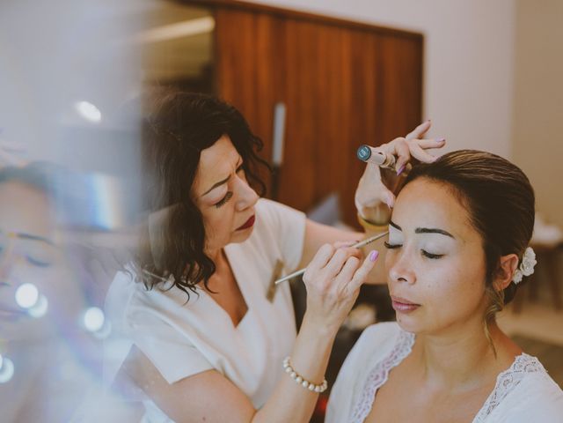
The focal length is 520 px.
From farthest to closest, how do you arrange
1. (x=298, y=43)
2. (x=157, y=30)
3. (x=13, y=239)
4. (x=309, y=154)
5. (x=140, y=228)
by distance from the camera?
(x=298, y=43), (x=309, y=154), (x=157, y=30), (x=140, y=228), (x=13, y=239)

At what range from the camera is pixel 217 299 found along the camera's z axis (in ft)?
3.41

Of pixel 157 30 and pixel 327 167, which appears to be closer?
pixel 157 30

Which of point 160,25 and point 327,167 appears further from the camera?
point 327,167

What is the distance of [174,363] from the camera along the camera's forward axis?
2.87 ft

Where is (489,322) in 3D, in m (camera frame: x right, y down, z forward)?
(0.34, 0.18, 0.85)

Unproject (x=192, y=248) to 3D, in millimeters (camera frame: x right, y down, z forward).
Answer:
(-150, 63, 877)

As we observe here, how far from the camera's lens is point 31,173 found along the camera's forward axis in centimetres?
63

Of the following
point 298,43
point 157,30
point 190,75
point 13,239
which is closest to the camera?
point 13,239

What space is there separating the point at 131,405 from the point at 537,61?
802mm

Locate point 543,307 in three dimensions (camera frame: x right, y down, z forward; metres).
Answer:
(0.42, 0.15, 0.83)

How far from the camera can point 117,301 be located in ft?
2.62

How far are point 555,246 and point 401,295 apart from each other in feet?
0.84

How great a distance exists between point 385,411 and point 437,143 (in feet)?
1.63

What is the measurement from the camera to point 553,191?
0.75m

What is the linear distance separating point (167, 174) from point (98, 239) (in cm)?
16

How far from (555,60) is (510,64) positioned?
2.3 inches

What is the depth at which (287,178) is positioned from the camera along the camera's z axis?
5.10 ft

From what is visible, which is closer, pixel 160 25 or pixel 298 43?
pixel 160 25

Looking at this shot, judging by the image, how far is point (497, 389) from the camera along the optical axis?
31.4 inches

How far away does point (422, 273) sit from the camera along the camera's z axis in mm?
759

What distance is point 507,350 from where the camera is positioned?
0.85 m
